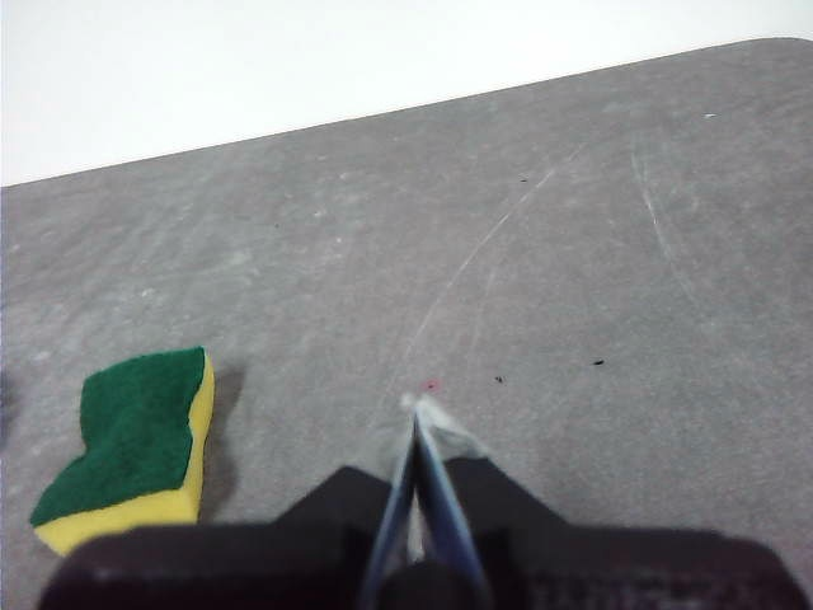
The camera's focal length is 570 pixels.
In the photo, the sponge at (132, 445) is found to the left of the gripper.
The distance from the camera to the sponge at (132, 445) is 27cm.
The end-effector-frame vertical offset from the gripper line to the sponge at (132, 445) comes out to 9cm down.
